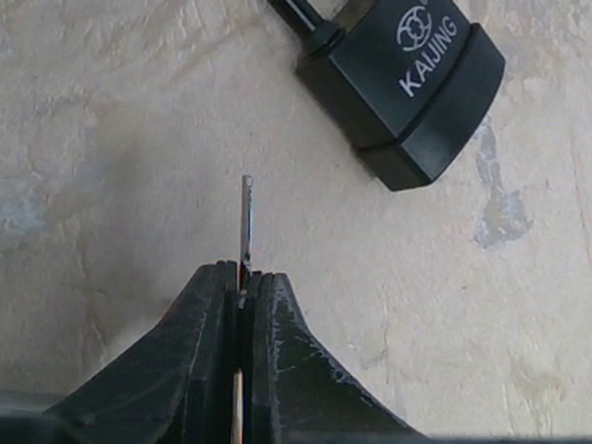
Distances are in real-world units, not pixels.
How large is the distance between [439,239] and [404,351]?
1.53 inches

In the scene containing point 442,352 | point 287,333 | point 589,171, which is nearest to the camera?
point 287,333

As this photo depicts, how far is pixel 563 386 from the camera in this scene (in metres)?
0.271

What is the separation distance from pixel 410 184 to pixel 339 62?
0.138ft

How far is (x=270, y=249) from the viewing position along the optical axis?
0.192 metres

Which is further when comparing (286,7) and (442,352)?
(442,352)

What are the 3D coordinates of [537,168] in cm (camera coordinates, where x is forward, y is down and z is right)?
(26.8, -2.1, 9.3)

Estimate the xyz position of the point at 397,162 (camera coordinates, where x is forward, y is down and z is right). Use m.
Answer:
(0.196, -0.017, 0.028)

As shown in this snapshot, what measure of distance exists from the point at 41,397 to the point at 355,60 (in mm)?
113

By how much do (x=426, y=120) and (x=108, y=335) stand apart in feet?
0.331

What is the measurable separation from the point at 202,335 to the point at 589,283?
0.743ft

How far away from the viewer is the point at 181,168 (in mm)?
177

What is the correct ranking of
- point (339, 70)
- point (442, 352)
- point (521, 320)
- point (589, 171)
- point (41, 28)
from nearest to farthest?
point (41, 28) < point (339, 70) < point (442, 352) < point (521, 320) < point (589, 171)

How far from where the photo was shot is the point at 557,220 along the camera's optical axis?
0.274 metres

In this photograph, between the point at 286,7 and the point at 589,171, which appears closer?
the point at 286,7

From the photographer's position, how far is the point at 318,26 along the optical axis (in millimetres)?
186

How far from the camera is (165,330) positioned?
10.3 cm

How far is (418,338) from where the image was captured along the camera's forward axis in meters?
0.225

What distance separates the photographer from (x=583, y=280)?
283 millimetres

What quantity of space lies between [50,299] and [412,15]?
12.1 centimetres

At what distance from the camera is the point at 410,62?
0.191m

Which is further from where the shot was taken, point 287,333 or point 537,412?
point 537,412

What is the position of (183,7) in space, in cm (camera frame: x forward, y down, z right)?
(17.9, -5.6, -3.0)
